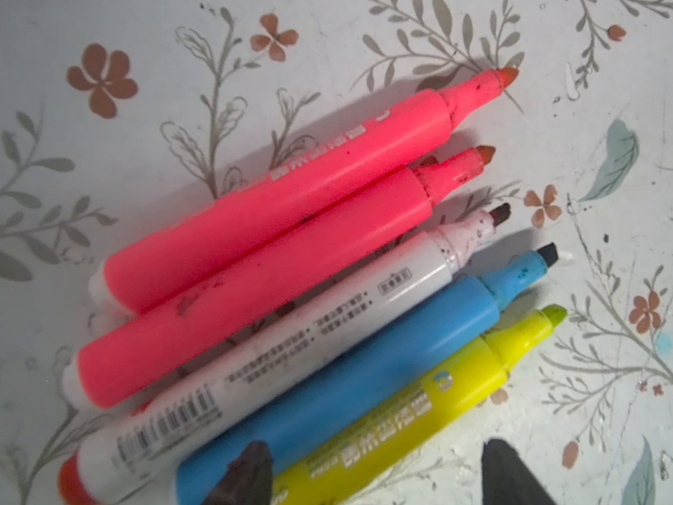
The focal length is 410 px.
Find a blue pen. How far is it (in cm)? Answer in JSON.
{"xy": [313, 412], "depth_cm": 10.7}
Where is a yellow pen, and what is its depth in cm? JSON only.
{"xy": [341, 468], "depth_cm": 10.7}
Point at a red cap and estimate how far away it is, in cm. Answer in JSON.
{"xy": [73, 494], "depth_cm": 9.5}
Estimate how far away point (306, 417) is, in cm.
10.7
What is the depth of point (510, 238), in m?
0.13
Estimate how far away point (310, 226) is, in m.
0.11
